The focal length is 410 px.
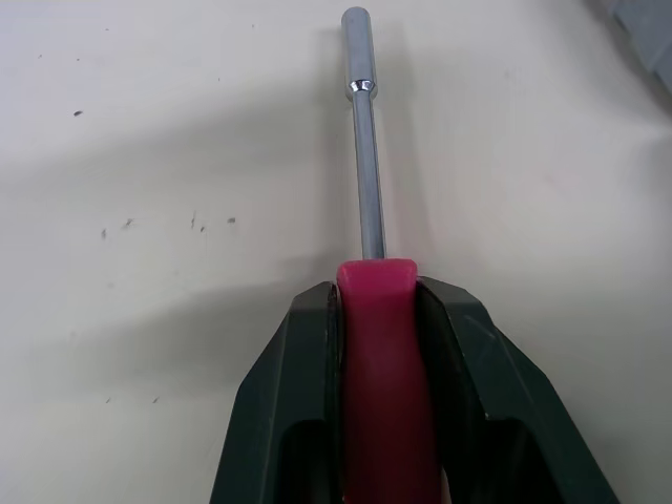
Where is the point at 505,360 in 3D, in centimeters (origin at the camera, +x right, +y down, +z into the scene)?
(2.6, 1.7, 6.6)

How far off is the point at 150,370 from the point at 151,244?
33 millimetres

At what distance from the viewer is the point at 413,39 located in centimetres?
13.1

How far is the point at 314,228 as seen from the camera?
10.9 centimetres

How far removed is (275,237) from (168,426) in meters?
0.051

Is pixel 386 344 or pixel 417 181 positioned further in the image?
pixel 417 181

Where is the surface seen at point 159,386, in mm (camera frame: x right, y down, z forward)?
(-44, 31, 96)

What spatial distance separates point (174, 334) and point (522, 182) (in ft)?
0.323

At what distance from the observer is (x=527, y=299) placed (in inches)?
3.91

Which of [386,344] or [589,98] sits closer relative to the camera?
[386,344]

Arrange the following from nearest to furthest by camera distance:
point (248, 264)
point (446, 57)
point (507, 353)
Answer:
point (507, 353), point (248, 264), point (446, 57)

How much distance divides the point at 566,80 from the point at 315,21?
0.269ft

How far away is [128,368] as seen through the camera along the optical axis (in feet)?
0.320

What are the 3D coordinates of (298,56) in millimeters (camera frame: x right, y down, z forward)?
(-15, -64, 131)

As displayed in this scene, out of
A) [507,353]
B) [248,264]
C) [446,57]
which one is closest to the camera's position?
[507,353]

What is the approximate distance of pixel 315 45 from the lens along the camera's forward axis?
13.3 centimetres

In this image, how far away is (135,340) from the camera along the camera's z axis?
10.0 centimetres

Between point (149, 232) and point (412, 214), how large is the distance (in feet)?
0.232

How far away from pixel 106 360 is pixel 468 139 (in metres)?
0.111

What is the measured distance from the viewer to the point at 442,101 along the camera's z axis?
0.122 meters

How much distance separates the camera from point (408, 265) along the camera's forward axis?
0.089m

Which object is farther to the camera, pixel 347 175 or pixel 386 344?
pixel 347 175

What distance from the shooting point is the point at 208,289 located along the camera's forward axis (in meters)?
0.104
